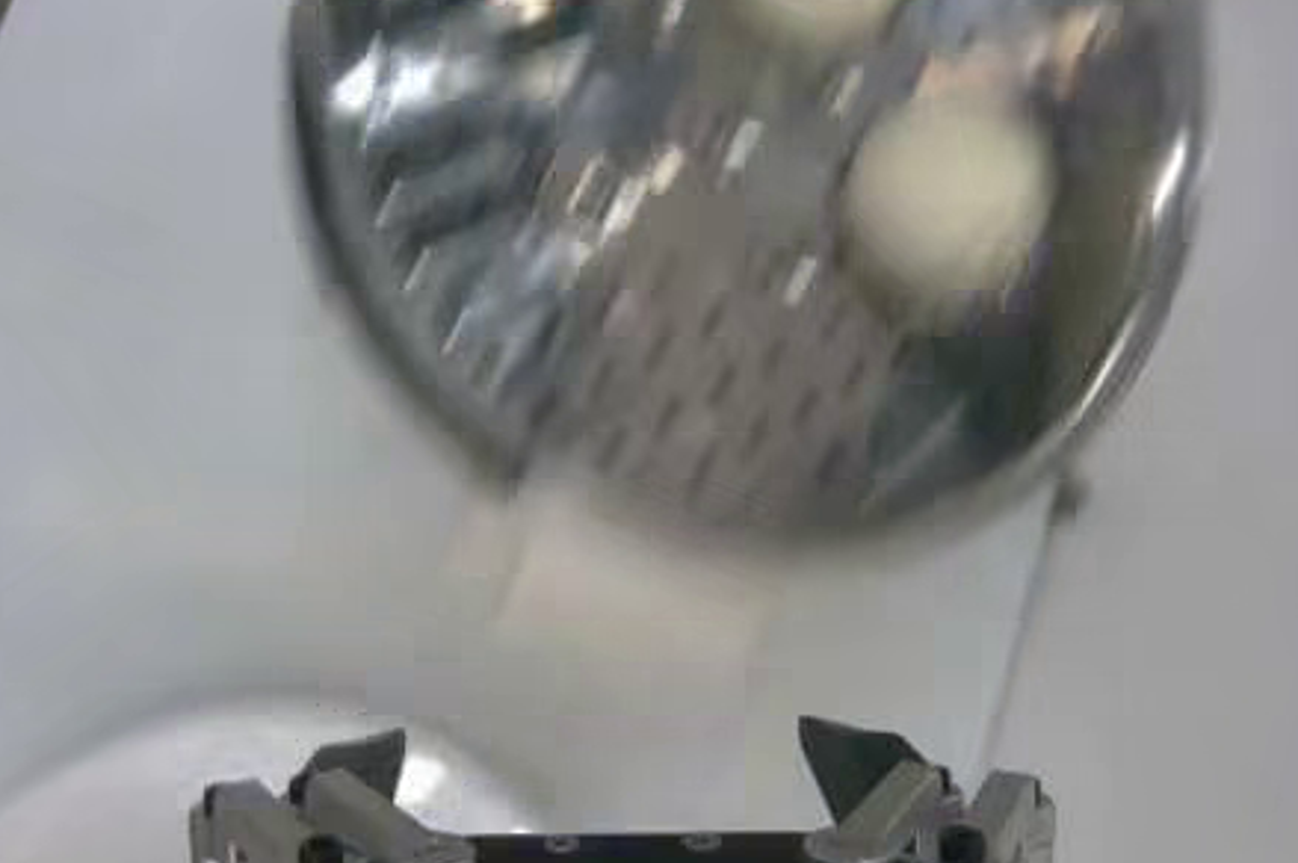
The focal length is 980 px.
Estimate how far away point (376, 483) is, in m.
0.46
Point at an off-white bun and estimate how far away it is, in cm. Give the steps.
Position in the image: (953, 172)
Edge pixels: (844, 199), (1054, 199)
Size in the image = 1054 - 844 = 210 px
Real size ≈ 7.3 cm
Depth = focal length * real size / size in the image = 980 * 7.3 / 210 = 34.1 cm
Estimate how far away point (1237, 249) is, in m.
0.59
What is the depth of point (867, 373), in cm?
36.1
